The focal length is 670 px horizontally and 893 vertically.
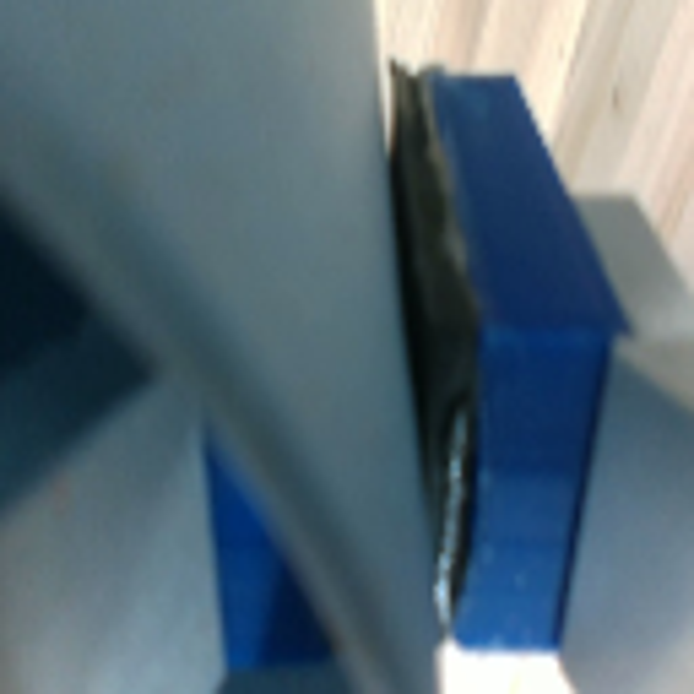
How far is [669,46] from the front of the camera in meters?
0.461

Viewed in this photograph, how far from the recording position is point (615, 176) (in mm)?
498

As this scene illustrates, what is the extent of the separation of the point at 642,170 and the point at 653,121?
2.8 cm

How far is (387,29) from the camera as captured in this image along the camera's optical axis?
16.57 inches

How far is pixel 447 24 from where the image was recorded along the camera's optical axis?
42.7 centimetres

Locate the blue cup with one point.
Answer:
(534, 355)

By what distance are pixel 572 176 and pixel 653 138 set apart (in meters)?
0.061

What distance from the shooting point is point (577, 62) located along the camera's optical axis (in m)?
0.454

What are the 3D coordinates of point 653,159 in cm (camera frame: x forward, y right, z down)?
(49.8, 22.5, -10.2)

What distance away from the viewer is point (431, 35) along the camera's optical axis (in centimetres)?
42.7

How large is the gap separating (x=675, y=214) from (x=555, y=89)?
139mm

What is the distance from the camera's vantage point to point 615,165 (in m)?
0.494

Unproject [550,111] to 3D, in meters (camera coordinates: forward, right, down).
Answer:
(0.466, 0.140, -0.121)

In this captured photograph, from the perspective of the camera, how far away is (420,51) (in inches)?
16.96
